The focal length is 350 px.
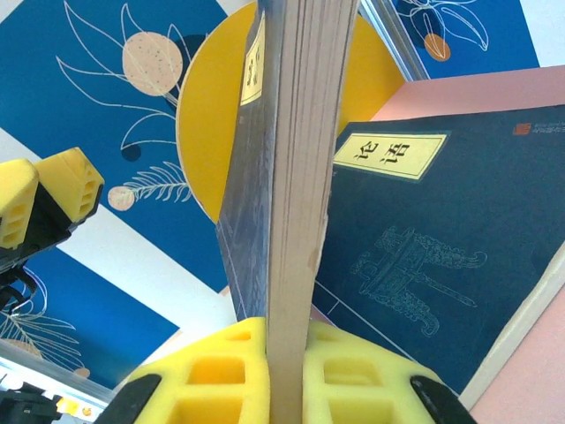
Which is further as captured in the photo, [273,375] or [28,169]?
[28,169]

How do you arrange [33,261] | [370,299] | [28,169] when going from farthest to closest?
[33,261] → [28,169] → [370,299]

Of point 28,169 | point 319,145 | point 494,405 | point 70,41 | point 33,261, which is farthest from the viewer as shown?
point 33,261

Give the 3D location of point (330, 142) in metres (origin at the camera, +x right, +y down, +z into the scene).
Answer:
(0.008, -0.011, 0.057)

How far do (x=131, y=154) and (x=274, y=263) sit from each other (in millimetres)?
660

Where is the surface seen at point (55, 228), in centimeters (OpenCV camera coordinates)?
(-18.7, 1.4, 28.5)

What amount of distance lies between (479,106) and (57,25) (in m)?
0.627

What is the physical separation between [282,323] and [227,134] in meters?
0.198

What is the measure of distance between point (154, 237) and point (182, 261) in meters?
0.082

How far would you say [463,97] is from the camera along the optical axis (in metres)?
0.230

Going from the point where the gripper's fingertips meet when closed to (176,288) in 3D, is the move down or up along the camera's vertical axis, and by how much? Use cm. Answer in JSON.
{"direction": "down", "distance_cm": 13.8}

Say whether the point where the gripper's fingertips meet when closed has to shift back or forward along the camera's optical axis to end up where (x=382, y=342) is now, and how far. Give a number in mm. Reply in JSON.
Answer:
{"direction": "forward", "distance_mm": 48}

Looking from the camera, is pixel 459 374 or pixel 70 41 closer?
pixel 459 374

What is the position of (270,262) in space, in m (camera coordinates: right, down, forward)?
(-0.002, 0.009, 0.062)

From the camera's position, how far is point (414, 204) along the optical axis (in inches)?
6.99

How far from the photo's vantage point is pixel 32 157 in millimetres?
605

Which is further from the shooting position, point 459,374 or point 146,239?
point 146,239

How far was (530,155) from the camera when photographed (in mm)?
141

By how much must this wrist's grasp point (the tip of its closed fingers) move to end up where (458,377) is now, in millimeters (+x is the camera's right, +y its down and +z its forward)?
(58, 22, 21)

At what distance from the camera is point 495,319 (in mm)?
119

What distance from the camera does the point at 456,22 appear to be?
55.4 centimetres

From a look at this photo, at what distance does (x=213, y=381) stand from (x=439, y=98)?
247mm

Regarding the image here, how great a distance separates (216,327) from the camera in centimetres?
85.1

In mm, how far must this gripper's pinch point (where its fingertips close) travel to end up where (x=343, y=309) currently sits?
80

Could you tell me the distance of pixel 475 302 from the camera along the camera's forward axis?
0.127m

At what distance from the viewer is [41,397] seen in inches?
19.53

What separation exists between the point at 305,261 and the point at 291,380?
25 millimetres
